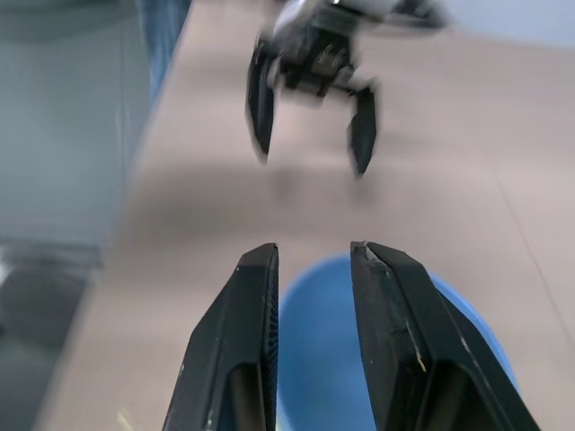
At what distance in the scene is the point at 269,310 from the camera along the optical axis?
6.7 centimetres

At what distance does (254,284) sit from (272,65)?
0.764 ft

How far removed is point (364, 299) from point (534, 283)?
1.109ft

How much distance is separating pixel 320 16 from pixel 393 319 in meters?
0.221

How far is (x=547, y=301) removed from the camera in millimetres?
326

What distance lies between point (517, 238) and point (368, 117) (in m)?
0.213

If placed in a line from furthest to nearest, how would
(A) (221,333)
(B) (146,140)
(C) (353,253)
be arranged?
1. (B) (146,140)
2. (C) (353,253)
3. (A) (221,333)

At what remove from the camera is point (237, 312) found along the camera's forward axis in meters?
0.066

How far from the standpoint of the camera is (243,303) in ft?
0.222

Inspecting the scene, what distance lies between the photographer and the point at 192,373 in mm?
60

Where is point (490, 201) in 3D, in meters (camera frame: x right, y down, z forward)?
(0.226, -0.015, 0.382)

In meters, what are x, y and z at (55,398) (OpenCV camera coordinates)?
(-0.144, 0.116, 0.222)

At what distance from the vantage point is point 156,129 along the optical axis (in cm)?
35.7

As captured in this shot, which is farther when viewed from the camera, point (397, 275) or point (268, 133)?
point (268, 133)

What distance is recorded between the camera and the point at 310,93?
0.283m

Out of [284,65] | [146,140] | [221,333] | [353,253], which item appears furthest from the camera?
[146,140]

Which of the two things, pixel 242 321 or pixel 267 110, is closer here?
pixel 242 321

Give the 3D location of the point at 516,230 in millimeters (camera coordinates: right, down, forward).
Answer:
(244, 16, 366)

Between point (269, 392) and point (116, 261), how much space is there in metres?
0.252

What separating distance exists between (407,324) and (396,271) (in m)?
0.014

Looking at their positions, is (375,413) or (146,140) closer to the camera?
(375,413)

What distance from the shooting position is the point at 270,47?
0.261m

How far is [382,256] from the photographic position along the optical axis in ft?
0.262
